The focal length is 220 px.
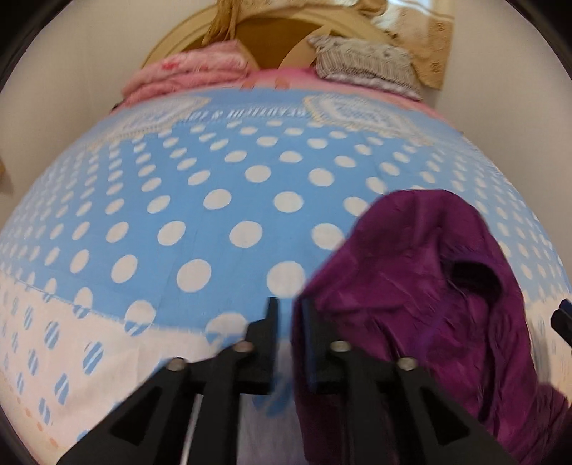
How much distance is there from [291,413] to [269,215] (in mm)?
165

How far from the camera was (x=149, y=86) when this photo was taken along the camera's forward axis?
0.575 m

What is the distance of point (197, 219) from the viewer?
19.8 cm

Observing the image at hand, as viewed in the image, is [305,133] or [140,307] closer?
[140,307]

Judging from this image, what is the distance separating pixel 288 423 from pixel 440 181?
371 millimetres

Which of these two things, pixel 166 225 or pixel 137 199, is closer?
pixel 166 225

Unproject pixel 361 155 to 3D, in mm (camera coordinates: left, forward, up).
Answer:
(-110, 296, 134)

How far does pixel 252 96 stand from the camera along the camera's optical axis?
0.500m

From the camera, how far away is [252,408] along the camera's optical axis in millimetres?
105

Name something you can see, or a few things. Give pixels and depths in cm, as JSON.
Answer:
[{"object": "purple puffer jacket", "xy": [421, 286], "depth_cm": 15.1}]

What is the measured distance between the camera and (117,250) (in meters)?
0.169

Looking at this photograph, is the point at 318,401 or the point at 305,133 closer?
the point at 318,401

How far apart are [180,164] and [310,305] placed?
264 mm

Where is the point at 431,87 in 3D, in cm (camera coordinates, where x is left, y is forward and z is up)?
(-91.0, 89.6, 100.5)

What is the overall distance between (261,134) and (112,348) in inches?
13.43

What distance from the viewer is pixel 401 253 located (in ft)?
0.538

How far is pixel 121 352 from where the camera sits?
0.113m

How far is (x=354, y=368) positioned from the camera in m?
0.064
